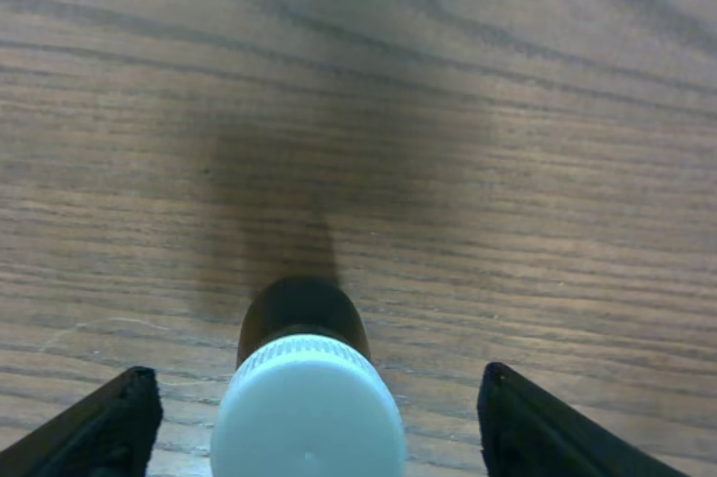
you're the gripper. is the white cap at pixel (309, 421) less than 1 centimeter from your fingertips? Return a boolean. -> False
